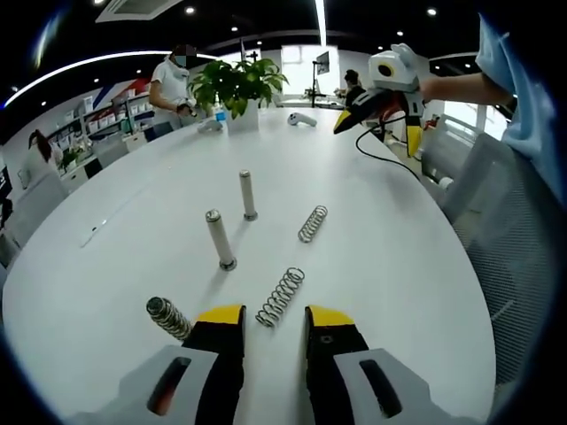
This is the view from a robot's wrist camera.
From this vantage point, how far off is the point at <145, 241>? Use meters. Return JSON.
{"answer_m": 0.194}
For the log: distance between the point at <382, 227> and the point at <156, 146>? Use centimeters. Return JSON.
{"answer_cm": 92.6}
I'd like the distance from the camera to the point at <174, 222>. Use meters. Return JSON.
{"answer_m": 0.222}
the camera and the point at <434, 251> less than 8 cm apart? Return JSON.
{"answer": false}
